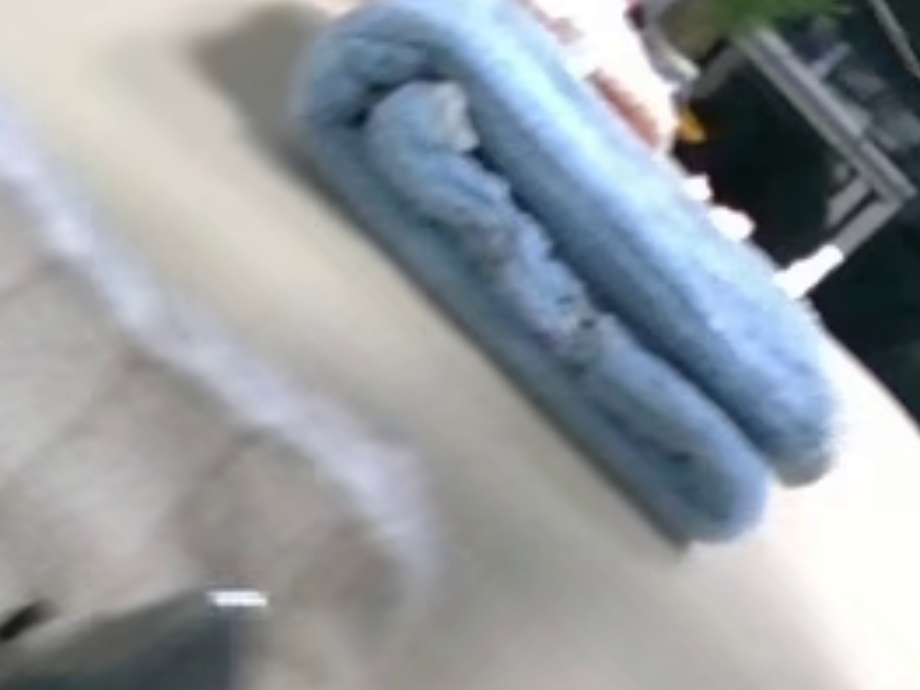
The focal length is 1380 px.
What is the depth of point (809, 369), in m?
0.35
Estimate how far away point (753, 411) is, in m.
0.34
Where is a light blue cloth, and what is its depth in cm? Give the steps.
Location: (456, 138)
Edge pixels: (345, 19), (807, 483)
Size in pixels = sqrt((807 - 345)**2 + (483 - 19)**2) = 655 px
Real size ~ 15.5 cm
Depth = focal length * real size / size in pixels = 1380 * 15.5 / 655 = 32.7 cm
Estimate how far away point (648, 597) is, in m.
0.29
